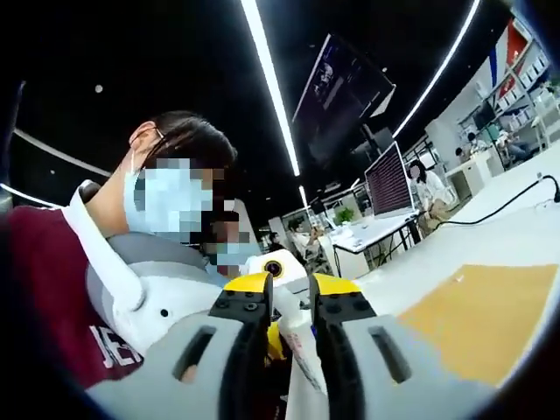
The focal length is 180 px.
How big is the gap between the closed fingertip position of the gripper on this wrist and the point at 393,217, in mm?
659

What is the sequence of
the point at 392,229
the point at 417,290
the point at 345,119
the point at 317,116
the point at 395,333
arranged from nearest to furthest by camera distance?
1. the point at 395,333
2. the point at 417,290
3. the point at 392,229
4. the point at 345,119
5. the point at 317,116

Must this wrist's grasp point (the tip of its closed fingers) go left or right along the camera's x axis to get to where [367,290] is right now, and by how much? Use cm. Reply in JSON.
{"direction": "right", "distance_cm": 20.6}

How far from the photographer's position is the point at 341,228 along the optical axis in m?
0.751

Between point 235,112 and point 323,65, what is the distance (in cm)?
223.4

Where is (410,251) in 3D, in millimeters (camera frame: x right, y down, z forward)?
(431, 191, 520)

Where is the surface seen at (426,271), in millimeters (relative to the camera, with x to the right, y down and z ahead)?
(338, 182, 326)

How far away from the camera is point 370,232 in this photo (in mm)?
625

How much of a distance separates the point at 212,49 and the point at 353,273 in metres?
3.306

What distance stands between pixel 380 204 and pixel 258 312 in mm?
824

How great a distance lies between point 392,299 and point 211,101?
2.782 m

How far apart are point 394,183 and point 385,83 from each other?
36.8 cm

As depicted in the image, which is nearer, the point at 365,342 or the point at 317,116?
the point at 365,342

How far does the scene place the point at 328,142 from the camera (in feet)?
2.857

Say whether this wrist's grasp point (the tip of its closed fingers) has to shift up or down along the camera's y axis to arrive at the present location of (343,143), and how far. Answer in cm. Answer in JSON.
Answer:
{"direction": "up", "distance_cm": 30.1}

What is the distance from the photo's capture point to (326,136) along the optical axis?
2.835 feet

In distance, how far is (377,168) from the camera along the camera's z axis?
2.435ft

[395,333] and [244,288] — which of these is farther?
[244,288]

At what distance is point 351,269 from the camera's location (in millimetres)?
2237

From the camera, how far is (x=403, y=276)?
0.382 metres

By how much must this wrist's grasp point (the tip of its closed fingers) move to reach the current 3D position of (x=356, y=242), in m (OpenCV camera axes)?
(0.224, 0.101, 0.457)

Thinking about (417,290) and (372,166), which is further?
(372,166)

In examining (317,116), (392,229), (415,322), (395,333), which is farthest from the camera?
(317,116)

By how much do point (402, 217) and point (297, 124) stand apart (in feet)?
2.560

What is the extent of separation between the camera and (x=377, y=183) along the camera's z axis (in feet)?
2.517

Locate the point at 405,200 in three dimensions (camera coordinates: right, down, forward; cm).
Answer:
(41.1, 1.4, 54.9)

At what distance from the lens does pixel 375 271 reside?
0.527 m
